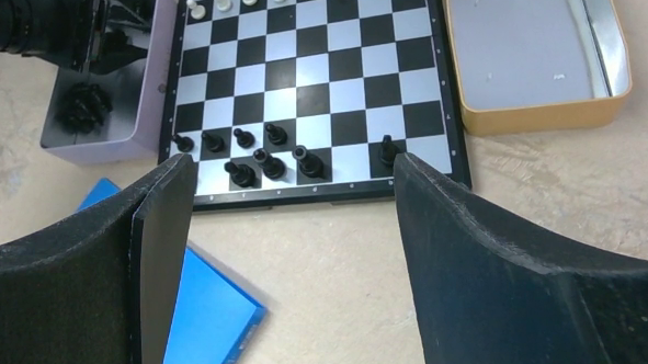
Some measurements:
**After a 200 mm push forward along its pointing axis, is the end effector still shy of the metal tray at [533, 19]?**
yes

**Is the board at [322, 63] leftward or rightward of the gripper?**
right

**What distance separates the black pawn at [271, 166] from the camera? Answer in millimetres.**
414 mm

